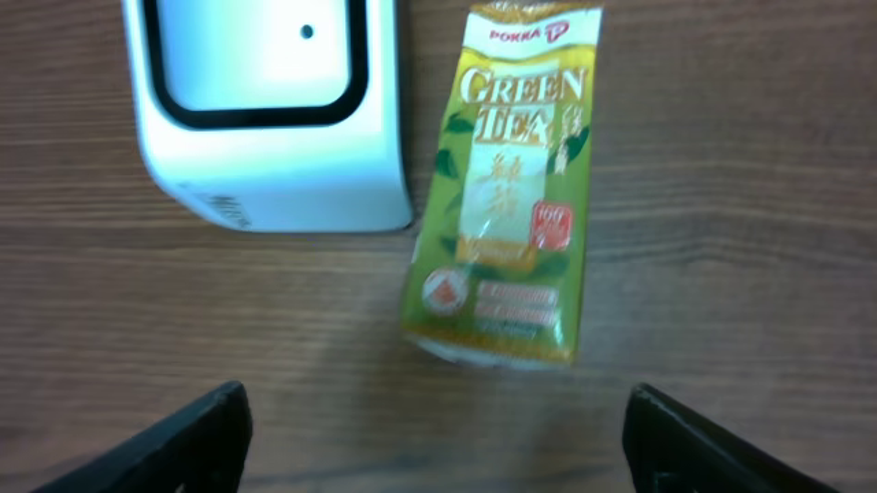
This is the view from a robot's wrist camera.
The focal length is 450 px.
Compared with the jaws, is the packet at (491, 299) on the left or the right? Right.
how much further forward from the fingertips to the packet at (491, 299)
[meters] 0.050 meters.
